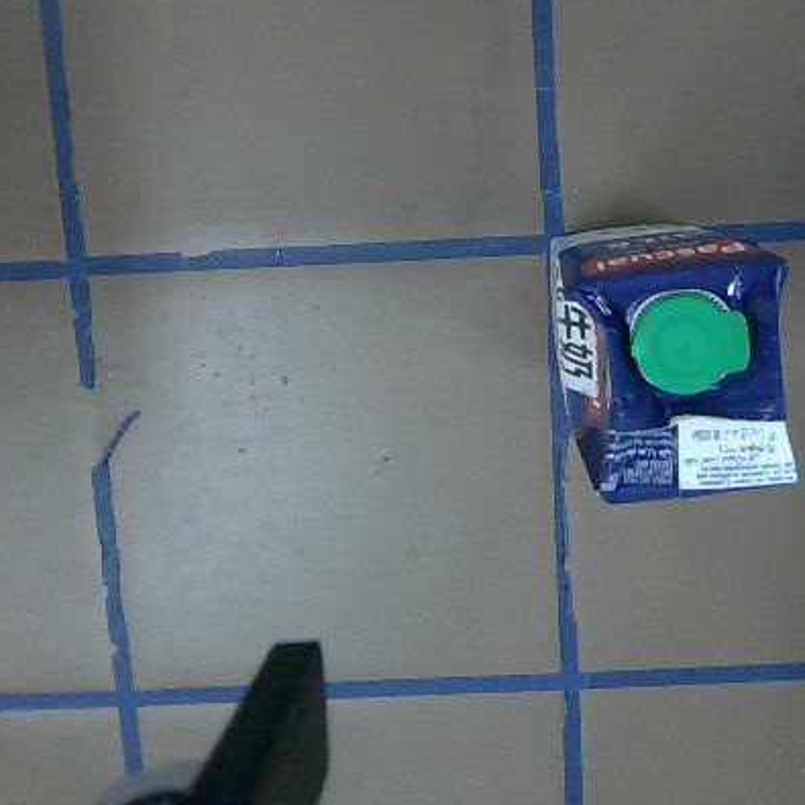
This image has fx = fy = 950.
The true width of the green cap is 1.4 in.
